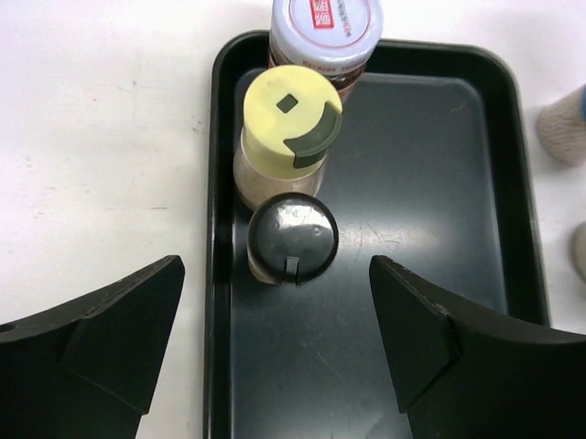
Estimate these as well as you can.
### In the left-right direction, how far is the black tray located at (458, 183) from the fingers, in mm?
It's 144 mm right.

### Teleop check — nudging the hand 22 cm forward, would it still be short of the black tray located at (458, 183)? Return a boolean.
false

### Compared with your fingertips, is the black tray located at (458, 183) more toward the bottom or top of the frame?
The black tray located at (458, 183) is nearer the top of the frame than the fingertips.

